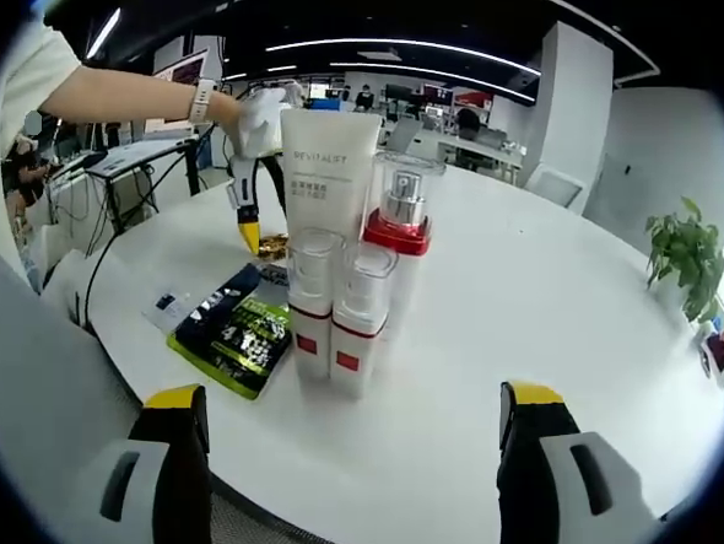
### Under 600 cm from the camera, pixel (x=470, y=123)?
Yes.

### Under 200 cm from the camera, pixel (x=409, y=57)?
No.

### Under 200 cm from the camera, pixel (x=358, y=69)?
No.

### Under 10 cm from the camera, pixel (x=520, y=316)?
No.

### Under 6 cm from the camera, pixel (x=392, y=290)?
No.

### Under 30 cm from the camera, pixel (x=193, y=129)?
No.

